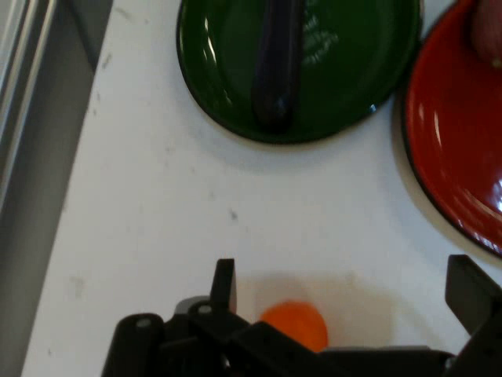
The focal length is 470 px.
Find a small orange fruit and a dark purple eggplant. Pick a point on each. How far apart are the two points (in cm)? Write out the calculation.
Small orange fruit: at (294, 323), depth ~ 37.1 cm
Dark purple eggplant: at (276, 66), depth ~ 42.4 cm
Gap in the image plane ~ 21.4 cm
Depth gap = 42.4 - 37.1 = 5.3 cm
Distance = sqrt(gap in the image plane**2 + depth gap**2) = sqrt(21.4**2 + 5.3**2) = 22.0 cm
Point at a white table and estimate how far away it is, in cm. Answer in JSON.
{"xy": [157, 204], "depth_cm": 47.7}
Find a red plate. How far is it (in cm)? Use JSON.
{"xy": [451, 149], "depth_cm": 40.1}
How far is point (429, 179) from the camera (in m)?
0.384
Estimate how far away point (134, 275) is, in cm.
47.1
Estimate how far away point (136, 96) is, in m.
0.503
